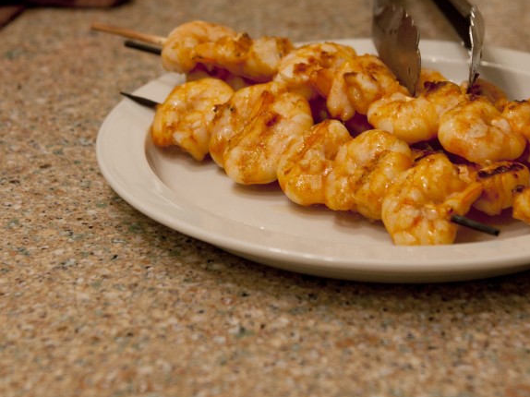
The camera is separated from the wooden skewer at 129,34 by 819mm.
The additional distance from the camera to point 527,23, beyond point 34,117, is 140mm.
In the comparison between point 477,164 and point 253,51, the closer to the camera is point 477,164.
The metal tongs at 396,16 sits 779mm from the camera.
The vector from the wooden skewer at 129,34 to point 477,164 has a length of 232mm.
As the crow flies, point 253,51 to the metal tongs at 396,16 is 74mm.
